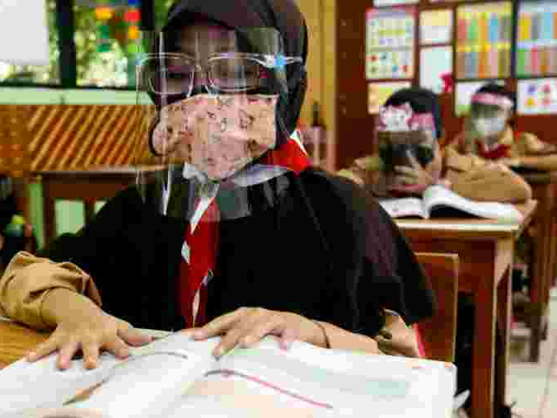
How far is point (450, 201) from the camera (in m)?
1.794
